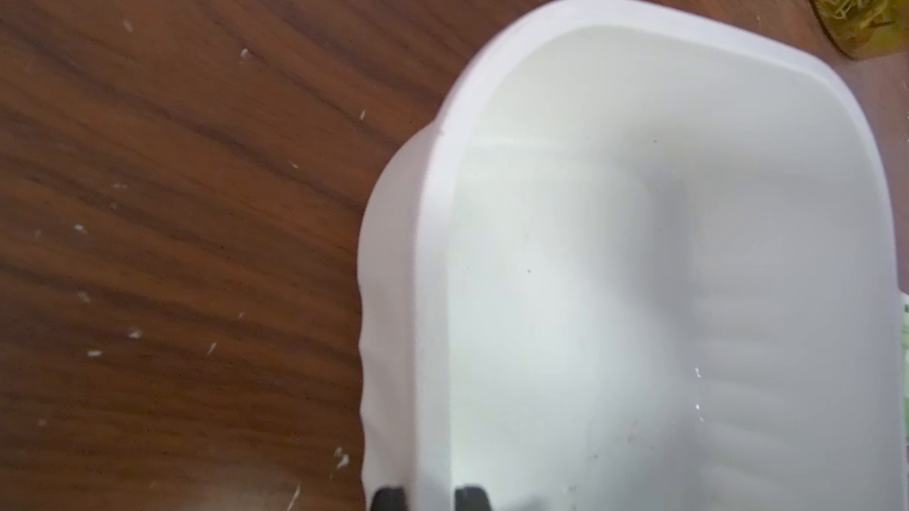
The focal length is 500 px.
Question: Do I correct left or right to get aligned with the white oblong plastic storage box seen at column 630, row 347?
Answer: right

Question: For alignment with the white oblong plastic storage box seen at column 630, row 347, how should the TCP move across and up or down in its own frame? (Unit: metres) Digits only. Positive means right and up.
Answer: (0.068, -0.038)

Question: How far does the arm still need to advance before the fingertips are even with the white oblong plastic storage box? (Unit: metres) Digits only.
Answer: 0.084

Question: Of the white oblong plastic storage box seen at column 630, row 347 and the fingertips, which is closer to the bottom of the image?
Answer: the fingertips

